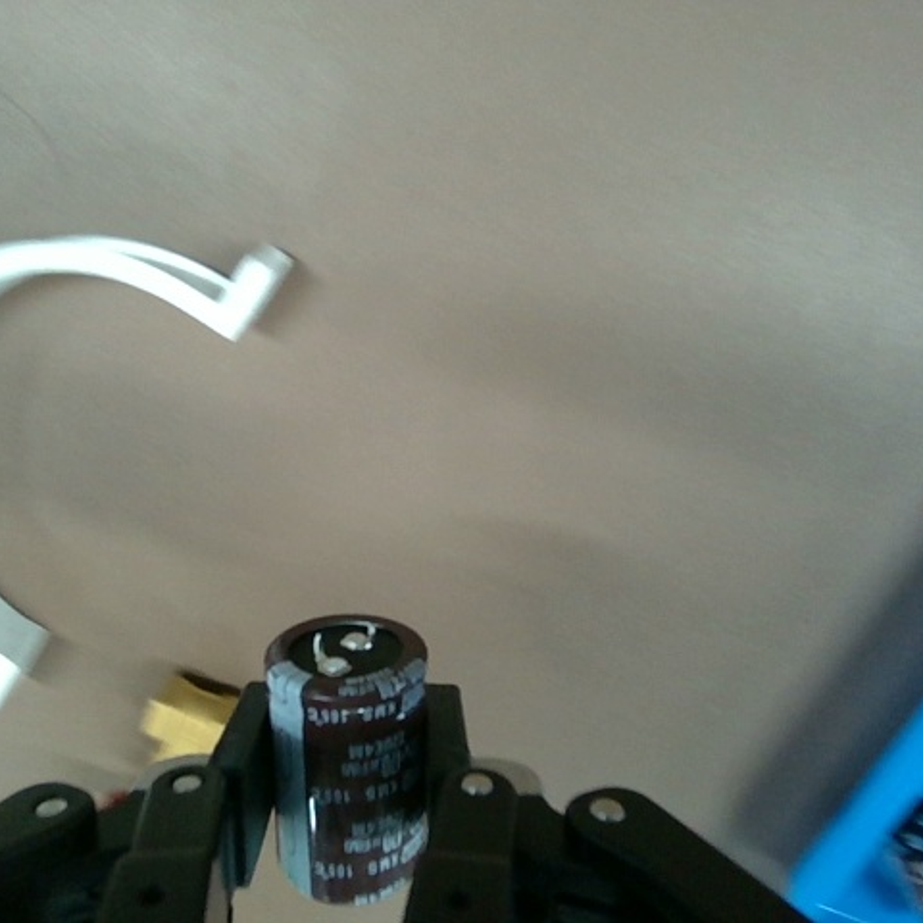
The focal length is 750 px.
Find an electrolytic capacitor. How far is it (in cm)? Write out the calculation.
Location: (349, 750)
Opposite edges: (276, 761), (424, 759)
Span in the image = √((424 − 276)² + (761 − 759)²) = 148 px
Real span ≈ 2.6 cm
Distance from the camera = focal length × real span / span in the image = 750 × 2.6 / 148 = 13.2 cm
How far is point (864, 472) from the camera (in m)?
0.25
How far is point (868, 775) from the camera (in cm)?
28.8
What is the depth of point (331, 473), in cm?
26.1
